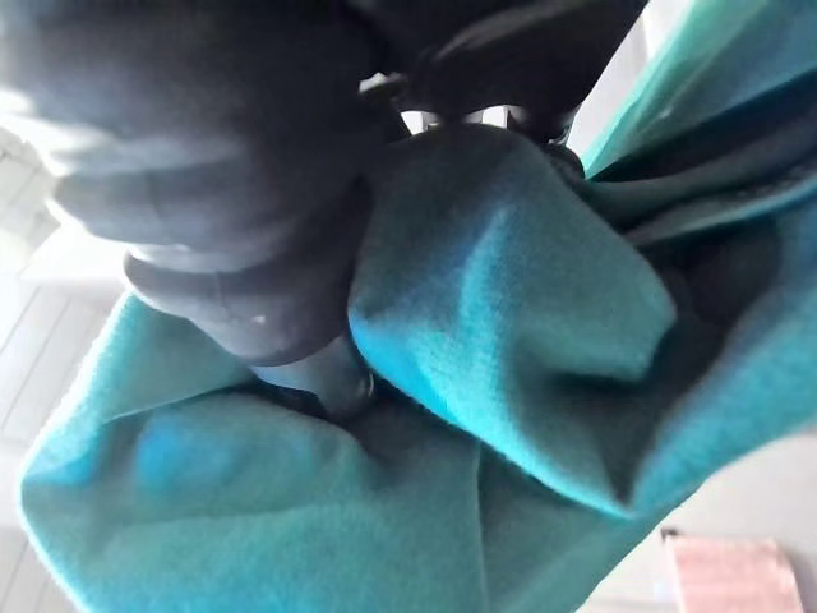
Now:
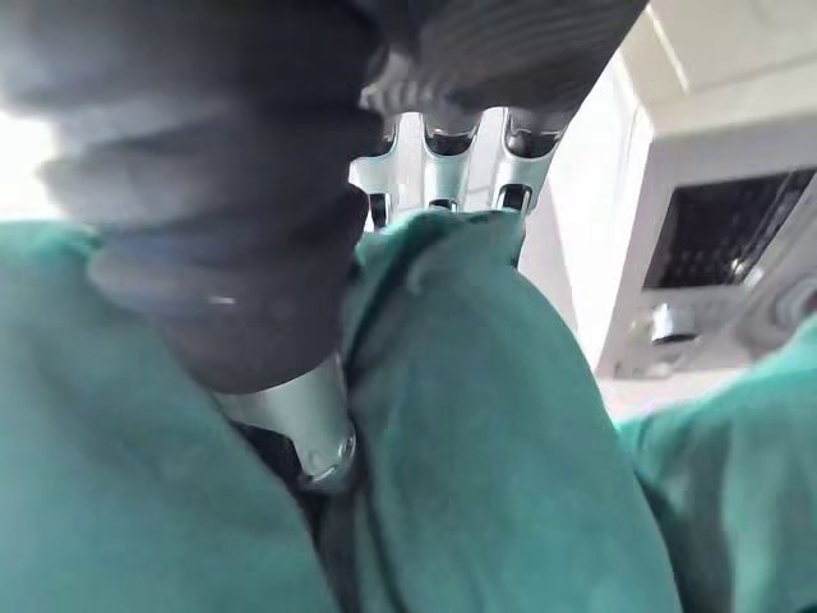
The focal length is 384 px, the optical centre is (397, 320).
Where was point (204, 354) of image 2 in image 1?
moved
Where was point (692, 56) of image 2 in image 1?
out of view
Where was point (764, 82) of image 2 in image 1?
out of view
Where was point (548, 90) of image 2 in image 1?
on the gripper
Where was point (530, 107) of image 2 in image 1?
on the gripper
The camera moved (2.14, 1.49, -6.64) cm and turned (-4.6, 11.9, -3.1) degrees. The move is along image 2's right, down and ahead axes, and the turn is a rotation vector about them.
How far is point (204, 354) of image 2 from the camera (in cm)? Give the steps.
Same point in image 1: it moved, so can't triangulate
Depth by eye ≈ 6.3 cm
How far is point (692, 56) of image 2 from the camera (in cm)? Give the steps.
Same point in image 1: out of view, so can't triangulate
Depth by eye ≈ 27.6 cm
